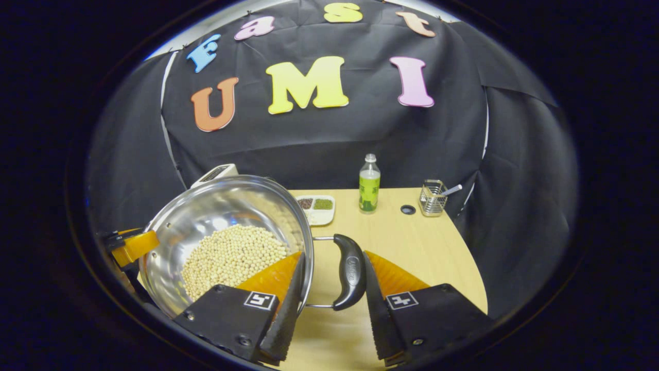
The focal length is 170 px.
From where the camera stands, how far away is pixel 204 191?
211mm

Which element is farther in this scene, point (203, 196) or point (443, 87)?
point (443, 87)

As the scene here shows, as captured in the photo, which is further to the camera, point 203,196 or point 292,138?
point 292,138

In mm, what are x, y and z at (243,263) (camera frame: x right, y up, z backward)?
(-112, -106, -173)

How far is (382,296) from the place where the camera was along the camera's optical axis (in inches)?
2.79

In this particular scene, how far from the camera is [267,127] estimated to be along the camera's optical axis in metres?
0.67

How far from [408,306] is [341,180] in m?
0.74

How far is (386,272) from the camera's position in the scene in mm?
99

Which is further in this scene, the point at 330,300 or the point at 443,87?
the point at 443,87

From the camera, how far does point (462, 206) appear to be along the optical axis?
0.81 meters

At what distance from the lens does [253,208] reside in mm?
222

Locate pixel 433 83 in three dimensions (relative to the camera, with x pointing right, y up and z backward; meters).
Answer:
(0.462, 0.543, -0.480)

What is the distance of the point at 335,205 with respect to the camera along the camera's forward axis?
0.59 meters

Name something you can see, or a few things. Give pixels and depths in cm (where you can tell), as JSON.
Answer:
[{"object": "small black disc", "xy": [408, 209], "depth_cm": 53.0}, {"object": "pot", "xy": [216, 206], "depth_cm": 22.2}, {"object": "wire basket", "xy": [432, 198]}, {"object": "bottle", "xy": [369, 184], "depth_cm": 47.5}]

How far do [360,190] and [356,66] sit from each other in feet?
1.96

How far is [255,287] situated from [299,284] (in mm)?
32

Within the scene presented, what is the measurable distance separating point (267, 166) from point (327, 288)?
0.66 meters

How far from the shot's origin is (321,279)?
332 millimetres
